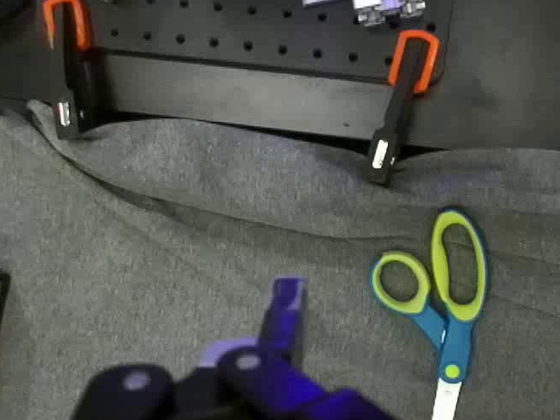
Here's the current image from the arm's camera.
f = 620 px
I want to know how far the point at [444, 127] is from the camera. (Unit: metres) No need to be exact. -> About 0.44 m.
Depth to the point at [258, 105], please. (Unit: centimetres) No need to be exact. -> Maybe 47 cm.
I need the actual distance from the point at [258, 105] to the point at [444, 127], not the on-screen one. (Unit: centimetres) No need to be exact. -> I'd say 14 cm.
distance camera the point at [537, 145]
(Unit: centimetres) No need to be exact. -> Maybe 42 cm.
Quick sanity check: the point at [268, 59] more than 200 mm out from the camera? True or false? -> True.
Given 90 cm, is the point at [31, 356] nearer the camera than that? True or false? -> True.
